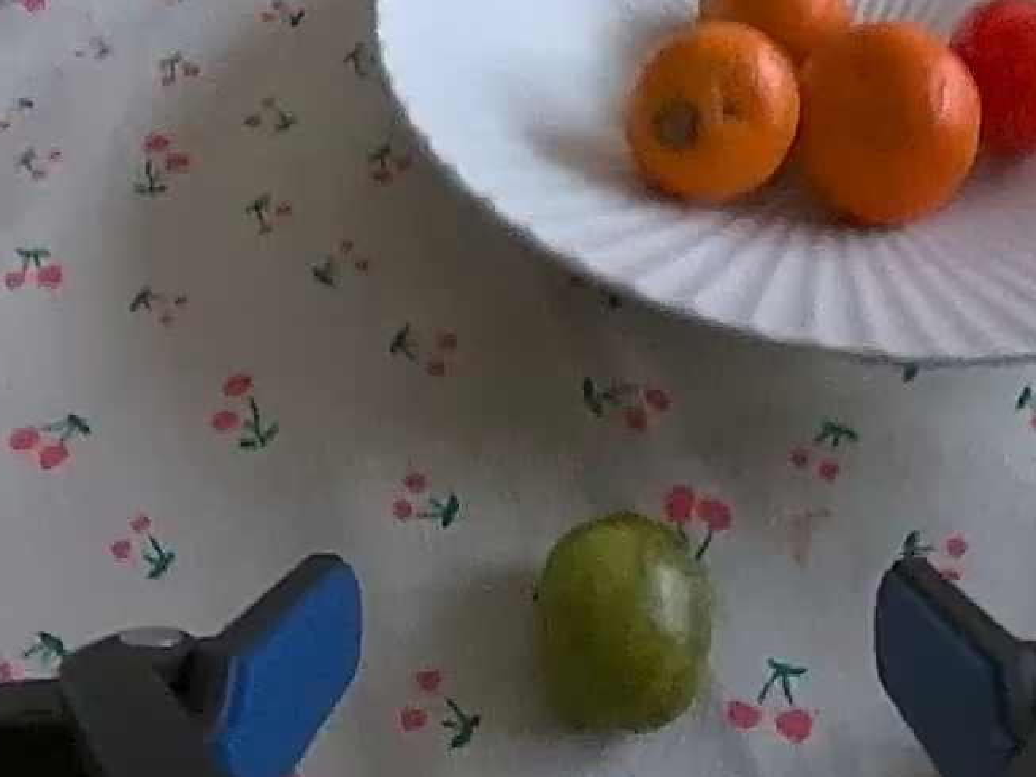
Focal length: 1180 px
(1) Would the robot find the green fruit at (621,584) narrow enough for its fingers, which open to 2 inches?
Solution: yes
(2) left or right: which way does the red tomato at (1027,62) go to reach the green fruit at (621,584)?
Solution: left
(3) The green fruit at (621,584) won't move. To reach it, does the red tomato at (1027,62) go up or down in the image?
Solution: down
